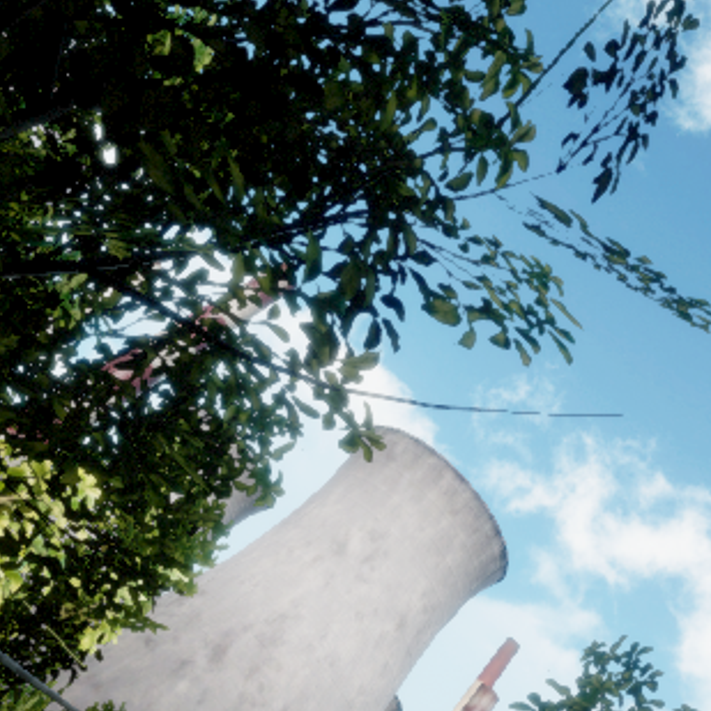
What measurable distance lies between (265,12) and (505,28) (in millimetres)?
2208

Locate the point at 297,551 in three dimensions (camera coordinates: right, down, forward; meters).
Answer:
(-4.90, 19.52, 81.86)

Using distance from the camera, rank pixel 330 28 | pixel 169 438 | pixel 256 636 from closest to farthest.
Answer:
pixel 330 28, pixel 169 438, pixel 256 636

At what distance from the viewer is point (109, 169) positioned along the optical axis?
436 centimetres

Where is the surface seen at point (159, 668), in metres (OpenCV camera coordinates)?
(-15.55, 25.99, 71.34)

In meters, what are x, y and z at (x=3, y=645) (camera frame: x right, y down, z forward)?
(-3.85, 3.19, 9.85)

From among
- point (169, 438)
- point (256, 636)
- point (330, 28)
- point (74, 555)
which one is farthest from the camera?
point (256, 636)

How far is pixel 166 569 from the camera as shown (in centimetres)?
1061

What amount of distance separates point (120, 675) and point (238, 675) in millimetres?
9472

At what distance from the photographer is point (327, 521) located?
84326 mm

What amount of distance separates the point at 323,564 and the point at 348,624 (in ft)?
20.6

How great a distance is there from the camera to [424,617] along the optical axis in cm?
8277

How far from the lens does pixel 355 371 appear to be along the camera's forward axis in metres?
3.71

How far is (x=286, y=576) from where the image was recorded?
79458mm

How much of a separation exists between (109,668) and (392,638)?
25885mm

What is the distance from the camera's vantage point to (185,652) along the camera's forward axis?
72.8 meters

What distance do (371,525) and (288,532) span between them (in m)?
8.91

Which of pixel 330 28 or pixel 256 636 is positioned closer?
pixel 330 28

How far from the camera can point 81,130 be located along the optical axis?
5874 millimetres

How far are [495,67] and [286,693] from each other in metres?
75.9

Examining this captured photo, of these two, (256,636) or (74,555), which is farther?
(256,636)

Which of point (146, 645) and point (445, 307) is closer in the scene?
point (445, 307)

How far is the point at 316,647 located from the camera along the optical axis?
2969 inches
